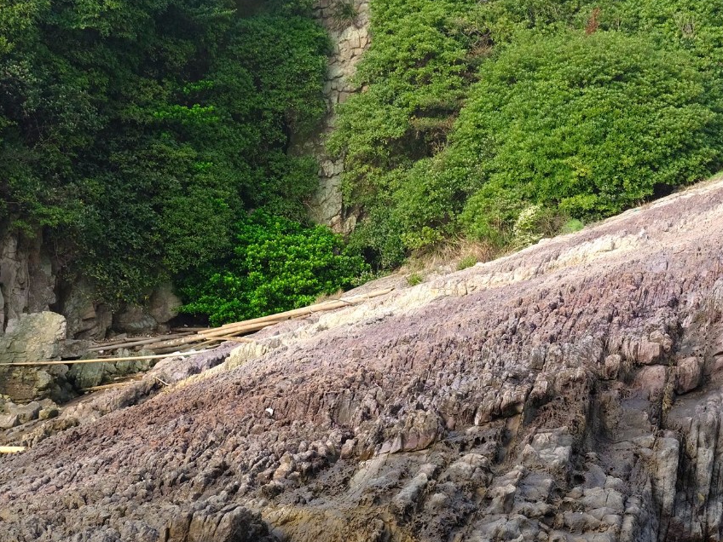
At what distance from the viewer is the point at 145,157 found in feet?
113

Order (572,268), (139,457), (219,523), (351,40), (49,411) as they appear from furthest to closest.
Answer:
(351,40) > (49,411) > (572,268) > (139,457) > (219,523)

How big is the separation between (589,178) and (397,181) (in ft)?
19.4

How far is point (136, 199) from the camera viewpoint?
33522mm

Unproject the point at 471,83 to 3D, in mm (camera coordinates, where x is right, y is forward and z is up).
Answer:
(2946, 36283, 4995)

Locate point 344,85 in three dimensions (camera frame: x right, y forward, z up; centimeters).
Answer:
(-42, 3803, 513)

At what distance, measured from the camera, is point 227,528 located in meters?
10.4

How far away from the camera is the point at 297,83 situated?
37440 mm

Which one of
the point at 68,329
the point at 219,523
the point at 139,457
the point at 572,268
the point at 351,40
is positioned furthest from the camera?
the point at 351,40

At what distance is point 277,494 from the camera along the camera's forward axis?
11929mm

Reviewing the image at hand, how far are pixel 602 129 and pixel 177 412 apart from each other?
705 inches

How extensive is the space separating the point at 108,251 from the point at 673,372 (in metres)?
21.3

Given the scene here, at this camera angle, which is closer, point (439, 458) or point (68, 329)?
point (439, 458)

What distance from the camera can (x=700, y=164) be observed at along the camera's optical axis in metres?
31.5

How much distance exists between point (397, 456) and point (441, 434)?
48cm

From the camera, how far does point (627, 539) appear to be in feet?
37.2

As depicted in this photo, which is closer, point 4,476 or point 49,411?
point 4,476

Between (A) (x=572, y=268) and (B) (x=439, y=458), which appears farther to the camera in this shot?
(A) (x=572, y=268)

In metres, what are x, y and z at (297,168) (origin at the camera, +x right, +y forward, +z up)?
(-1.66, 36.52, 2.72)

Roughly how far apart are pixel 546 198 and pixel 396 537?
70.4 ft

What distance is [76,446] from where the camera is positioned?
55.0 feet

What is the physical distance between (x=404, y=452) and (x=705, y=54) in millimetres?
24439

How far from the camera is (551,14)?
3625 cm
